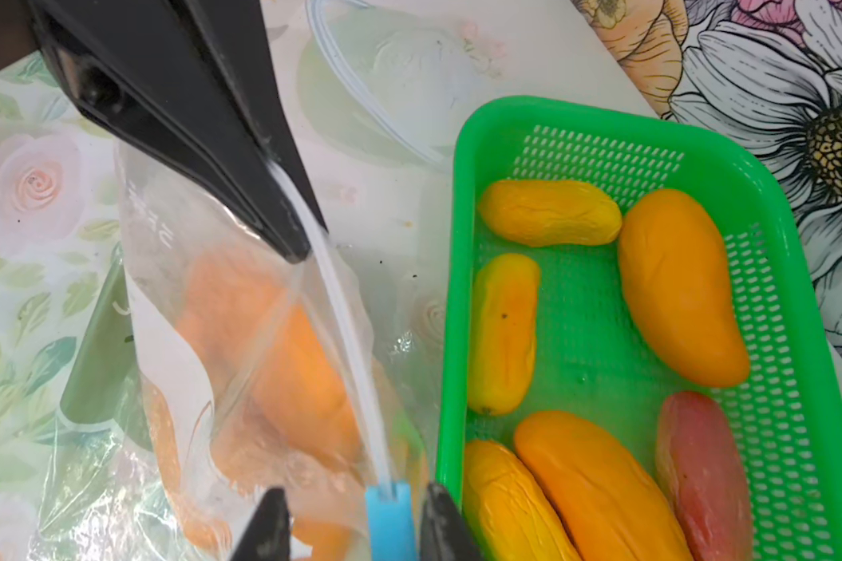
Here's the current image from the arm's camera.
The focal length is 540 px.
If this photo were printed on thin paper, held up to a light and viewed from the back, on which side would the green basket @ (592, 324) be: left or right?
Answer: left
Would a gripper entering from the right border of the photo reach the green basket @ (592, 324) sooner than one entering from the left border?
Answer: yes
